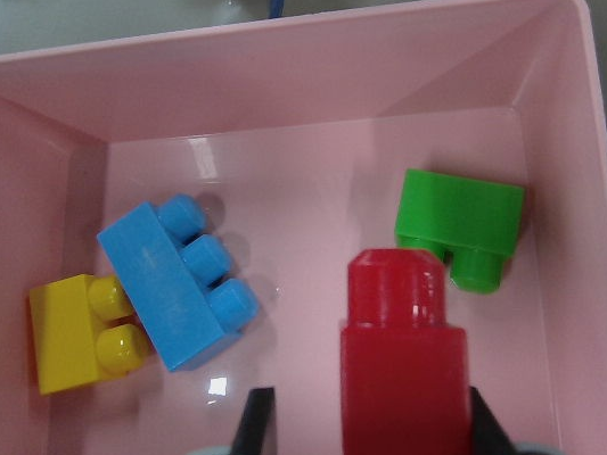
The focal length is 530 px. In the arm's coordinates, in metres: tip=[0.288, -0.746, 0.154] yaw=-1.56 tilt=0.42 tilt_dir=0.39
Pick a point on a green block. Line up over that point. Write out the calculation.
Green block: pixel (466, 218)
Spot straight below the gripper: (362, 415)
Error right in the picture ≈ 0.047 m
Error up in the picture ≈ 0.091 m
Picture right, in the arm's axes = (cos(yaw), sin(yaw)) = (cos(-1.56), sin(-1.56)) = (0.011, -1.000)
Picture up, in the arm's axes = (-sin(yaw), cos(yaw)) = (1.000, 0.011)
Move = error right × picture right + error up × picture up = 0.047 × (0.011, -1.000) + 0.091 × (1.000, 0.011) = (0.092, -0.046) m
New position = tip + move = (0.288, -0.746) + (0.092, -0.046) = (0.380, -0.792) m
Length of the move = √(0.092² + (-0.046)²) = 0.103 m
Lined up before moving (within 0.02 m)? 0.103 ≥ 0.02, so no
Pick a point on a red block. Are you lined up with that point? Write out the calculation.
Red block: pixel (405, 396)
Spot straight below the gripper: (362, 415)
Error right in the picture ≈ 0.014 m
Error up in the picture ≈ 0.007 m
Picture right, in the arm's axes = (cos(yaw), sin(yaw)) = (cos(-1.56), sin(-1.56)) = (0.011, -1.000)
Picture up, in the arm's axes = (-sin(yaw), cos(yaw)) = (1.000, 0.011)
Move = error right × picture right + error up × picture up = 0.014 × (0.011, -1.000) + 0.007 × (1.000, 0.011) = (0.007, -0.014) m
New position = tip + move = (0.288, -0.746) + (0.007, -0.014) = (0.295, -0.760) m
Length of the move = √(0.007² + (-0.014)²) = 0.016 m
Lined up (within 0.02 m)? 0.016 < 0.02, so yes
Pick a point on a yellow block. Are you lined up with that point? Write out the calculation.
Yellow block: pixel (82, 347)
Spot straight below the gripper: (362, 415)
Error right in the picture ≈ -0.174 m
Error up in the picture ≈ 0.031 m
Picture right, in the arm's axes = (cos(yaw), sin(yaw)) = (cos(-1.56), sin(-1.56)) = (0.011, -1.000)
Picture up, in the arm's axes = (-sin(yaw), cos(yaw)) = (1.000, 0.011)
Move = error right × picture right + error up × picture up = -0.174 × (0.011, -1.000) + 0.031 × (1.000, 0.011) = (0.029, 0.174) m
New position = tip + move = (0.288, -0.746) + (0.029, 0.174) = (0.317, -0.572) m
Length of the move = √(0.029² + 0.174²) = 0.176 m
Lined up (within 0.02 m)? 0.176 ≥ 0.02, so no
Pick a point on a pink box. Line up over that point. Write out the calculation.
Pink box: pixel (292, 123)
Spot straight below the gripper: (362, 415)
Error right in the picture ≈ -0.054 m
Error up in the picture ≈ 0.171 m
Picture right, in the arm's axes = (cos(yaw), sin(yaw)) = (cos(-1.56), sin(-1.56)) = (0.011, -1.000)
Picture up, in the arm's axes = (-sin(yaw), cos(yaw)) = (1.000, 0.011)
Move = error right × picture right + error up × picture up = -0.054 × (0.011, -1.000) + 0.171 × (1.000, 0.011) = (0.170, 0.056) m
New position = tip + move = (0.288, -0.746) + (0.170, 0.056) = (0.458, -0.690) m
Length of the move = √(0.170² + 0.056²) = 0.179 m
Lined up before moving (within 0.02 m)? 0.179 ≥ 0.02, so no
